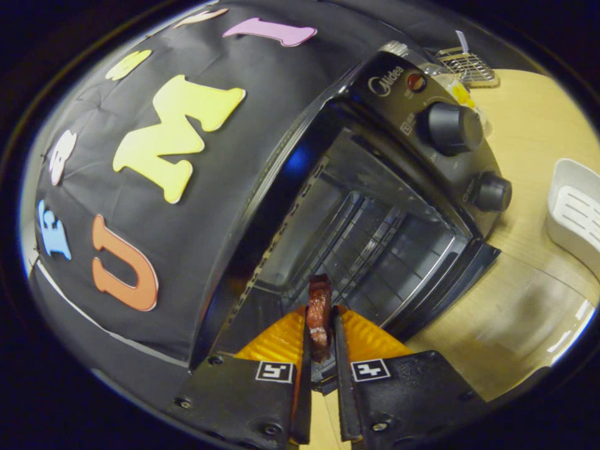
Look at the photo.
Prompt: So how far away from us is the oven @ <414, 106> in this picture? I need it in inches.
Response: The depth of the oven @ <414, 106> is 2.8 in.

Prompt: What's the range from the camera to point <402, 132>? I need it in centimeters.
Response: From where the picture was taken, point <402, 132> is about 7.5 cm away.

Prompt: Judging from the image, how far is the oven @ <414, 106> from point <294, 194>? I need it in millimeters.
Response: Taking depth into account, the oven @ <414, 106> and point <294, 194> are 78 mm apart.

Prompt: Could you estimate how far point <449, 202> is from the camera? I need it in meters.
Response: Point <449, 202> lies at roughly 0.102 m from the camera.

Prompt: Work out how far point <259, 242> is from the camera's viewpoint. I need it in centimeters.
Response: Point <259, 242> is at a depth of 8.7 cm.

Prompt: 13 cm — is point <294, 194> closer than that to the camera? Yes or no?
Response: yes

